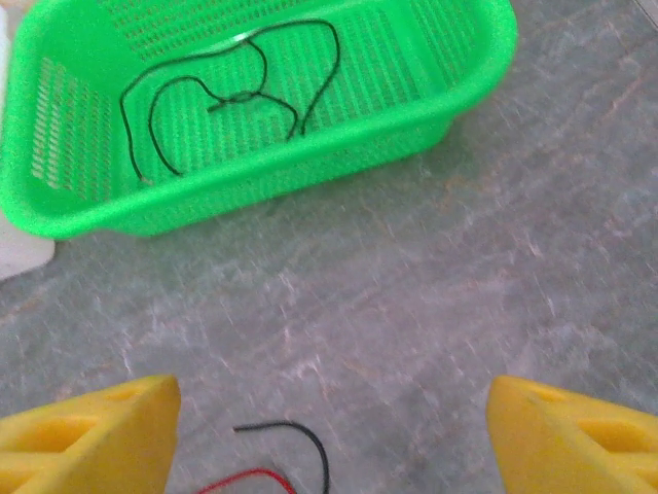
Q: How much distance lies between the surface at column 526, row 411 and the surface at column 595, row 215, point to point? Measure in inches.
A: 10.7 inches
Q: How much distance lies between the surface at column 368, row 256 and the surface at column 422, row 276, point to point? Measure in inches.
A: 1.7 inches
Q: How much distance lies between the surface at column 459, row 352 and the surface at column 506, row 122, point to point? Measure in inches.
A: 7.6 inches
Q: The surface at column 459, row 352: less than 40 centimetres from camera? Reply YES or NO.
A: YES
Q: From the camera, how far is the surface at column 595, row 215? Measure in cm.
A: 29.2 centimetres
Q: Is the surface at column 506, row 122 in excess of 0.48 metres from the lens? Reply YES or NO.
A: NO
